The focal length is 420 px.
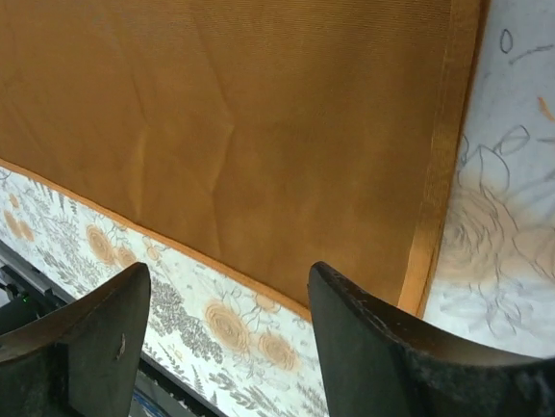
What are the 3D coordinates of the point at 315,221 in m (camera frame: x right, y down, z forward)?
(0.017, 0.006, 0.196)

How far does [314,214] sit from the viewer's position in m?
0.195

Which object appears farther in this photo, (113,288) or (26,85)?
(26,85)

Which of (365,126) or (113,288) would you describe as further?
(365,126)

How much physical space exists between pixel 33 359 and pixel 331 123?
5.42 inches

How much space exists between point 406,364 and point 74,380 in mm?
59

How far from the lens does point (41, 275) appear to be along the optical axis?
49.7 cm

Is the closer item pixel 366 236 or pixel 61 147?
pixel 366 236

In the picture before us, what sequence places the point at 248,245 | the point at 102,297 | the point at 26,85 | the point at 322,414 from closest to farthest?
the point at 102,297 → the point at 248,245 → the point at 322,414 → the point at 26,85

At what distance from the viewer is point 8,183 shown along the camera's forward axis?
1.397 ft

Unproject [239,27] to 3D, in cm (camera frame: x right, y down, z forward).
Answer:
(-1.7, -7.6, 17.6)

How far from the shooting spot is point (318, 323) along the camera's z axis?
13.2cm

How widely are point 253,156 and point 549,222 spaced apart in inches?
4.66

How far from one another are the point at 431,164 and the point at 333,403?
88 millimetres

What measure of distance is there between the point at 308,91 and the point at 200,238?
122mm

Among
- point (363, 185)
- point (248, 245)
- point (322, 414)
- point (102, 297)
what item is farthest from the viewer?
point (322, 414)

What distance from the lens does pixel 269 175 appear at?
0.200 metres

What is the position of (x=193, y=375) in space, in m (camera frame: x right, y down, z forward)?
(-0.072, 0.143, 0.347)

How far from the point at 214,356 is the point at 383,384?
0.254 metres

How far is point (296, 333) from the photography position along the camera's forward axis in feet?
0.788

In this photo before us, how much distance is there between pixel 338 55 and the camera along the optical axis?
157 mm

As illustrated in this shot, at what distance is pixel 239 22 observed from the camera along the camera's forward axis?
17.5cm

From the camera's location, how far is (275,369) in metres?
0.268
